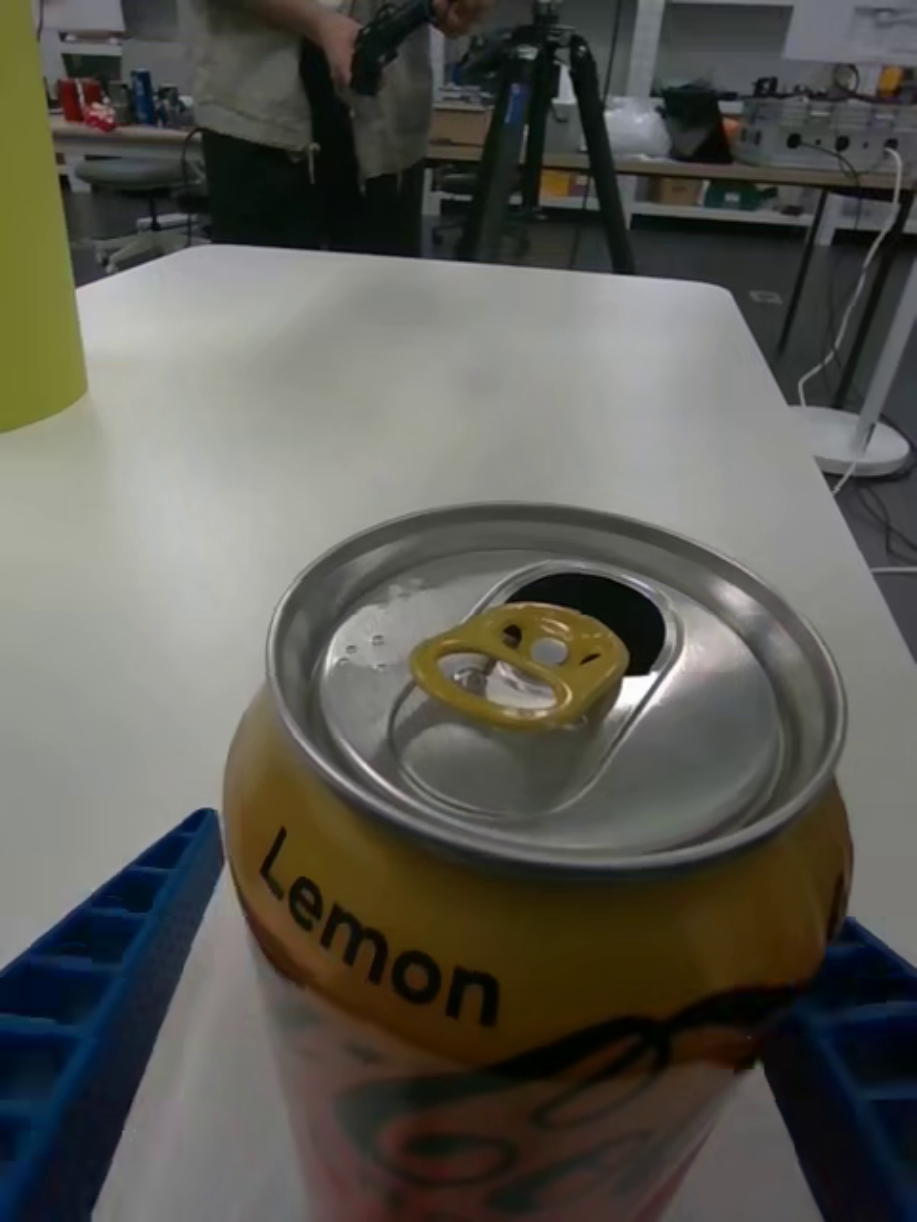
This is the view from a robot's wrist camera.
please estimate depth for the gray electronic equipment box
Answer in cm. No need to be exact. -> Roughly 211 centimetres
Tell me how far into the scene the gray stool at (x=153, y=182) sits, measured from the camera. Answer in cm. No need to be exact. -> Roughly 247 centimetres
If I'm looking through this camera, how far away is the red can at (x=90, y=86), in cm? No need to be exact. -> Roughly 219 centimetres
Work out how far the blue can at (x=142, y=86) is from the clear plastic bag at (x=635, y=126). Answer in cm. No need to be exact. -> Roughly 146 centimetres
